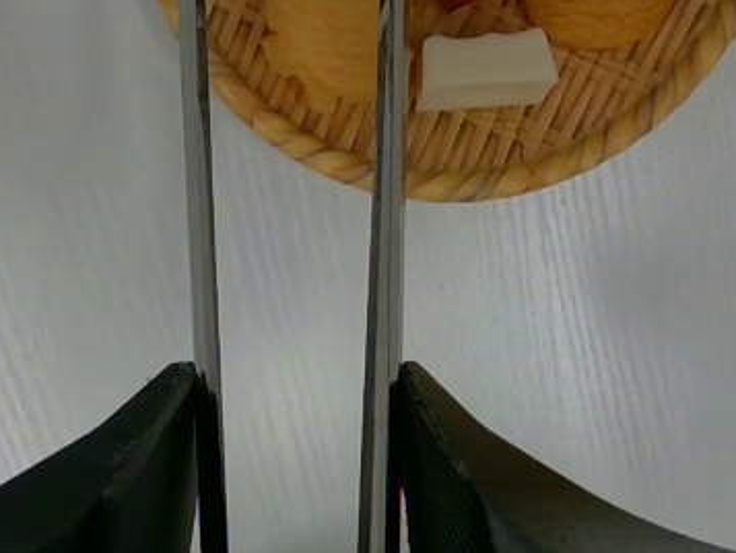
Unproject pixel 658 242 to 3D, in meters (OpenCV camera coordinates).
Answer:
(0.094, -0.011, 0.273)

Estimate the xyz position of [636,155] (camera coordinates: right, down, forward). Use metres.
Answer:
(0.084, -0.038, 0.265)

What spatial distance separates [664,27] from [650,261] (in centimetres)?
7.5

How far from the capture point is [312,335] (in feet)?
0.876

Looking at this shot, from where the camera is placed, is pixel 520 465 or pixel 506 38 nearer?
pixel 520 465

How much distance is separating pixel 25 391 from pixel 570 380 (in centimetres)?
18.4

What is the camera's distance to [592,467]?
291mm

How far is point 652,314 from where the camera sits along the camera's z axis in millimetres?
279

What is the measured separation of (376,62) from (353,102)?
0.012 m

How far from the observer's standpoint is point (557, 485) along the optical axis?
0.305 feet

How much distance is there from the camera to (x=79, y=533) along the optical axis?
72 millimetres

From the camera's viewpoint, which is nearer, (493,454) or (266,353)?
(493,454)

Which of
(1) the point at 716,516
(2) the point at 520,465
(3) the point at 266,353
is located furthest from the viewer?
(1) the point at 716,516

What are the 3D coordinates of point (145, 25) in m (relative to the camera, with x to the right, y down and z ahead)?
(-0.067, -0.075, 0.236)

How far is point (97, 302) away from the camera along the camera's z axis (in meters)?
0.256

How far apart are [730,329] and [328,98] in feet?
0.528

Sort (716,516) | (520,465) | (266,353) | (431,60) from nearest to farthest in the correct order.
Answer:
(520,465) → (431,60) → (266,353) → (716,516)

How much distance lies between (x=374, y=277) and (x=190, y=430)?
13.9 cm

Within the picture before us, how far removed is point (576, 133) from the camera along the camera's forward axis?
24.2 centimetres

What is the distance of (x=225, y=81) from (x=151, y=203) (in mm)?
51

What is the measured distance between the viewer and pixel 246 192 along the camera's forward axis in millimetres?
253

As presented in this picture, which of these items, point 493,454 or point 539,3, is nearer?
point 493,454

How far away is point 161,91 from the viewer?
0.794 ft
